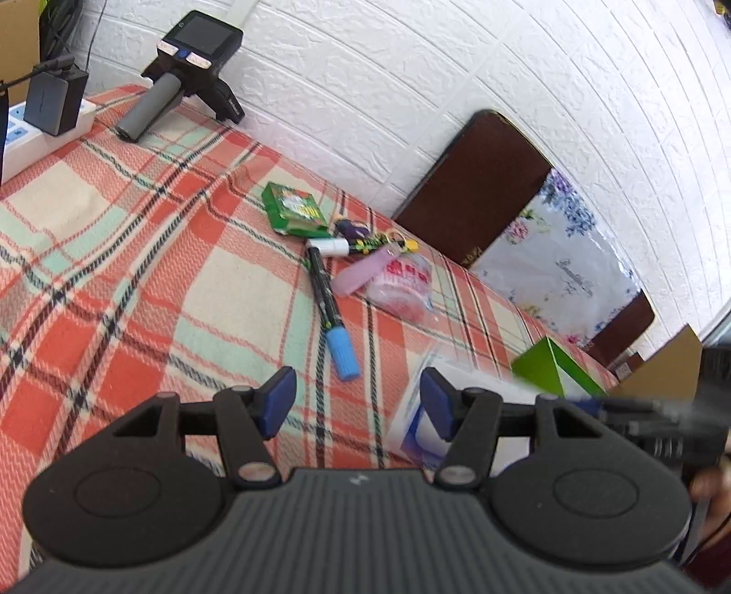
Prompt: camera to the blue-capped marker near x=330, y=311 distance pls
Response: About 27.7 cm.

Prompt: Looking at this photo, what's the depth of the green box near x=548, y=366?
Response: About 37.7 cm.

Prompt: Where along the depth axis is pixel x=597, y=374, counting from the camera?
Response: About 71.5 cm.

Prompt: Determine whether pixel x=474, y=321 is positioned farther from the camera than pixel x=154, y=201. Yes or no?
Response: Yes.

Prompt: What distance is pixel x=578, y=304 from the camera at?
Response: About 66.6 cm.

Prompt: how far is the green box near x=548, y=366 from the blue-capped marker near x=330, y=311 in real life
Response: About 29.2 cm.

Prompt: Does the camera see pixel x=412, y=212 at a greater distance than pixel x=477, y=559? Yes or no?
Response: Yes.

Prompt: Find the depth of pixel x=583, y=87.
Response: About 39.1 cm.

